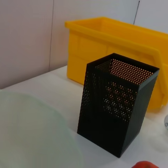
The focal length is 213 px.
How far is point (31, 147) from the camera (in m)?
0.245
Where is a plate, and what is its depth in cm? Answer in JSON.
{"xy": [20, 136], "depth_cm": 25.4}
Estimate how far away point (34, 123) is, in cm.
25.2
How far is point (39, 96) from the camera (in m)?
0.376
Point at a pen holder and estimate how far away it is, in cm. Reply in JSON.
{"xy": [116, 105], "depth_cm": 25.3}
